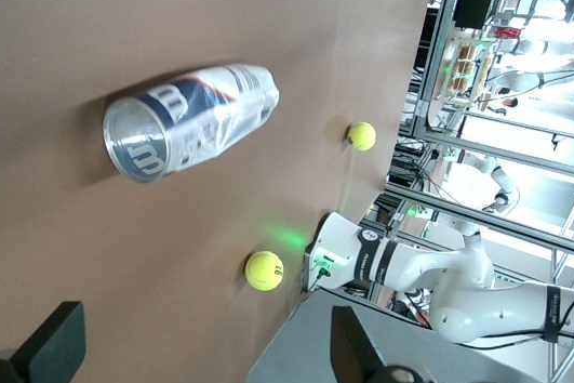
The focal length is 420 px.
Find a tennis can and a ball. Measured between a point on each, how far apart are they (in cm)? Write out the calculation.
Tennis can: pixel (179, 124), depth ~ 38.0 cm
Ball: pixel (264, 265), depth ~ 70.3 cm
Gap in the image plane ~ 22.4 cm
Depth gap = 70.3 - 38.0 = 32.3 cm
Total distance = sqrt(gap in the image plane**2 + depth gap**2) = sqrt(22.4**2 + 32.3**2) = 39.3 cm
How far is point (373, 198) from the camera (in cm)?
153.0
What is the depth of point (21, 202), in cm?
32.5
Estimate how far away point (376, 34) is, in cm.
98.4
